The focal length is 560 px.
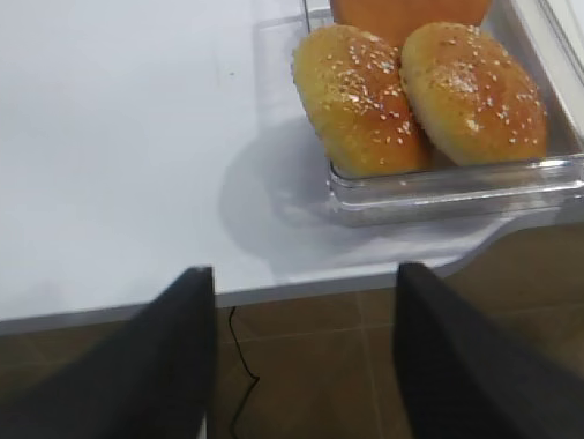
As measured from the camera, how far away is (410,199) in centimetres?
26.0

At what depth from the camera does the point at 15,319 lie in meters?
0.286

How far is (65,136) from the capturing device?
0.342 meters

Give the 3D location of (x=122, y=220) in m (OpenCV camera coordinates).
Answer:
(-0.092, 0.000, 0.308)

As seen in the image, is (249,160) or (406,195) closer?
(406,195)

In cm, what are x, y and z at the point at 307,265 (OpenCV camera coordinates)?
(0.8, 2.3, 28.8)

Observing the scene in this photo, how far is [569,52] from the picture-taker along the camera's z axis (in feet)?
1.033

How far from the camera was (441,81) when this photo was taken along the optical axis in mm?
249

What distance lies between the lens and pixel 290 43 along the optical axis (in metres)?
0.375

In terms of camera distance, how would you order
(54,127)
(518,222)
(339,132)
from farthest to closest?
(54,127), (518,222), (339,132)

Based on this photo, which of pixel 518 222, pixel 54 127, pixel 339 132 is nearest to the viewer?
pixel 339 132

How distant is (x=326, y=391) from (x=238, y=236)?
833 millimetres

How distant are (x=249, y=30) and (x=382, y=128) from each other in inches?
6.69

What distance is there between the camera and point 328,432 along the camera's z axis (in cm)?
102.8

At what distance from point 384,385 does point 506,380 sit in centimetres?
104.8

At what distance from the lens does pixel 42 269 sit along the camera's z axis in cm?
29.6

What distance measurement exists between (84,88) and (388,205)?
0.218 m

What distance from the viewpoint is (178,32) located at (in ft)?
1.259

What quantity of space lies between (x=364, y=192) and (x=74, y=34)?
25.6cm

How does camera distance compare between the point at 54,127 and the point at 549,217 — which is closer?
the point at 549,217

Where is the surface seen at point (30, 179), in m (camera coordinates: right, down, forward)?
(-0.150, -0.023, 0.327)

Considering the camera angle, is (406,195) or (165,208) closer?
(406,195)

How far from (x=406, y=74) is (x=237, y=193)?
111mm
